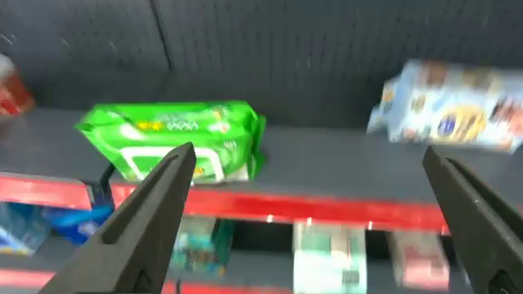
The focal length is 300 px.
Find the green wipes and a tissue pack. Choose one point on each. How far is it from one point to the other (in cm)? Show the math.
Green wipes: pixel (176, 136), depth ≈ 34.5 cm
Tissue pack: pixel (470, 103), depth ≈ 41.2 cm
Offset in the image plane ≈ 38.6 cm
Depth offset = 41.2 − 34.5 = 6.7 cm
Total distance = √(offset in the image plane² + depth offset²) = √(38.6² + 6.7²) = 39.2 cm
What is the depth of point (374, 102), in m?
0.555
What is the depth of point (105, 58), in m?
0.615
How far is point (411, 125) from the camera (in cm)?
44.8
